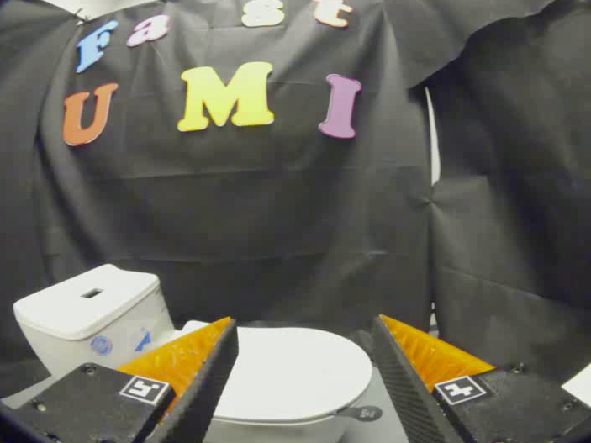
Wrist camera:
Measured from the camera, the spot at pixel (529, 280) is 524 mm away.
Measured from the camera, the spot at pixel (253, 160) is 1090 mm away.
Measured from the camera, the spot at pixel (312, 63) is 1011 mm away.
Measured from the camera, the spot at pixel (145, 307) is 528 mm away.
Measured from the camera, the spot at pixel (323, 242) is 1190 mm away.
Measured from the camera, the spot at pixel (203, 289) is 1200 mm away.
